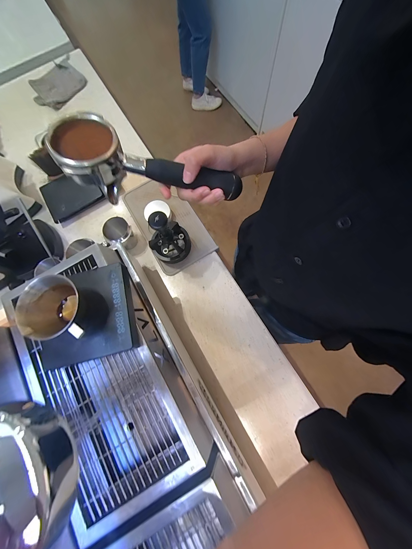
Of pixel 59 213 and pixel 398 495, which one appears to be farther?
pixel 59 213

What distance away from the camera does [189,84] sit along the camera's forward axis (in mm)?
1404

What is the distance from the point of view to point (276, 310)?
0.418 metres

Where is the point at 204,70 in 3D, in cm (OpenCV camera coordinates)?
(-0.8, -127.0, 126.9)

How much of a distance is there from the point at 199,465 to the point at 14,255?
0.538m

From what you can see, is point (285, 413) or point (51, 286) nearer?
point (51, 286)

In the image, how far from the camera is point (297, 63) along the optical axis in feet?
3.306

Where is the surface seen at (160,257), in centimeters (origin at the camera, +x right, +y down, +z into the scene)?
(-9.9, -3.7, 44.8)

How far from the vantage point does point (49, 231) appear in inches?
20.32

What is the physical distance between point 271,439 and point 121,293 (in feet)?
1.250

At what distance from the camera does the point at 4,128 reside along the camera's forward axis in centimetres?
59.7

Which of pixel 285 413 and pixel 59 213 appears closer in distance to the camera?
pixel 285 413

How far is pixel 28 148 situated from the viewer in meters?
0.606

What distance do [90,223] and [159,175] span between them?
0.349m

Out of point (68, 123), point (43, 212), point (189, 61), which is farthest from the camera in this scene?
point (189, 61)

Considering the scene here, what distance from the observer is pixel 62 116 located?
631 mm

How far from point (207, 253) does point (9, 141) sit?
69.0cm

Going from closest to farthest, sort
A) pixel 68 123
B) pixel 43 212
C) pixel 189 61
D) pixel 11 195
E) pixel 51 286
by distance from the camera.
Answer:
pixel 68 123 < pixel 51 286 < pixel 11 195 < pixel 43 212 < pixel 189 61

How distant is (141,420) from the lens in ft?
0.884

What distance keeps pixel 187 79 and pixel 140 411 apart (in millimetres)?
1853

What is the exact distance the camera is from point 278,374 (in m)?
0.414

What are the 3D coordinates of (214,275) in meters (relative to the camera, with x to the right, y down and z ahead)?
(0.021, 0.003, 0.478)

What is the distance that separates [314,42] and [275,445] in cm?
155.8
